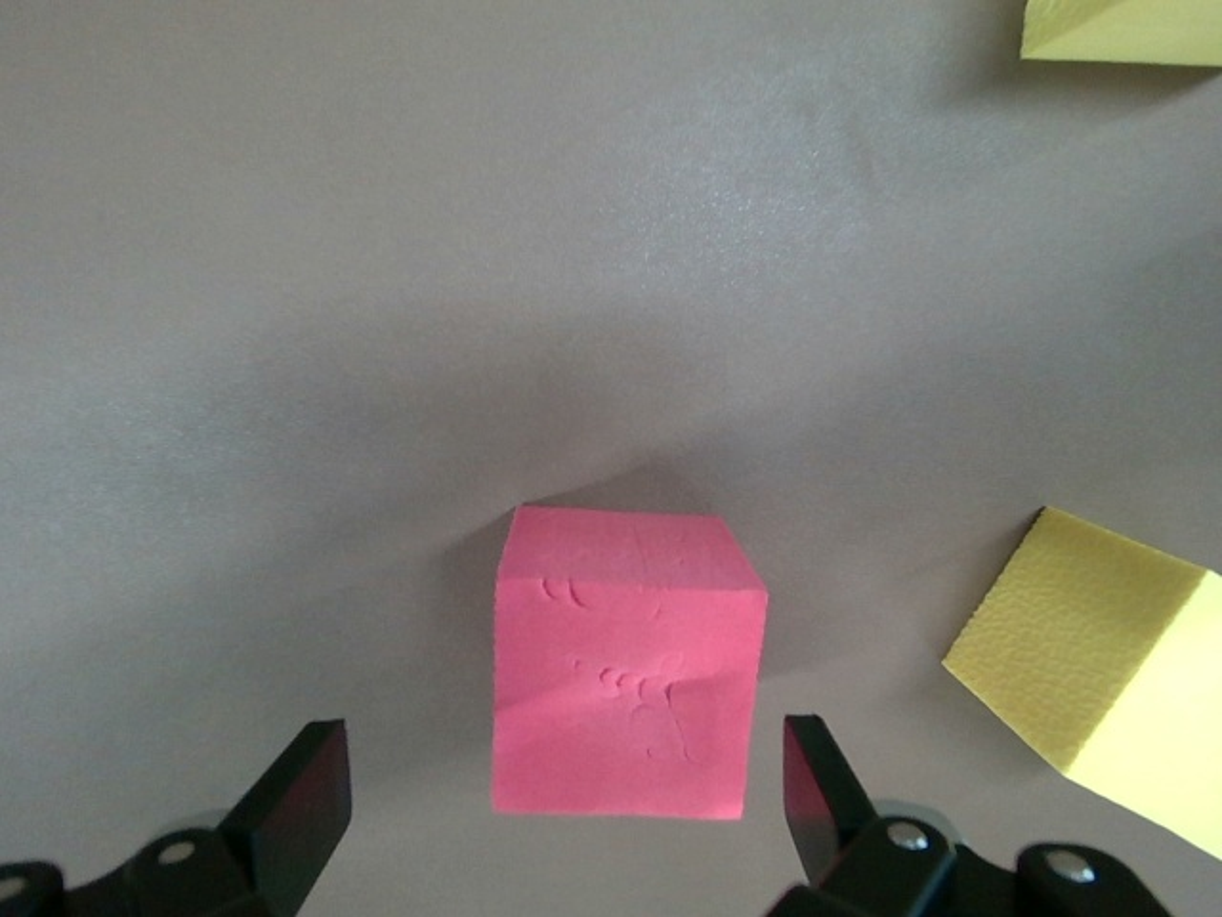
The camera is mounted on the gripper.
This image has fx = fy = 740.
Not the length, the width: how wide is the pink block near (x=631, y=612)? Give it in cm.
6.0 cm.
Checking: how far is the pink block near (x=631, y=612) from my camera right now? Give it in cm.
16.8 cm.
